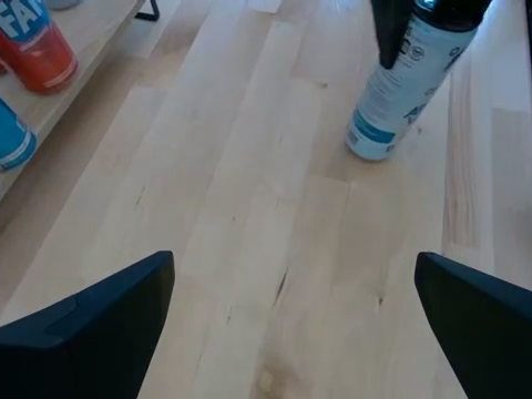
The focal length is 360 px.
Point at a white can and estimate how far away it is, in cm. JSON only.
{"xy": [401, 88], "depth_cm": 28.9}
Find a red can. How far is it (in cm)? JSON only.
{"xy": [14, 23], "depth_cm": 31.0}
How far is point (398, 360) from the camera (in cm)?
29.4
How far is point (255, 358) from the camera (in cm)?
29.9
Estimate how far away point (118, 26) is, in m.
0.431
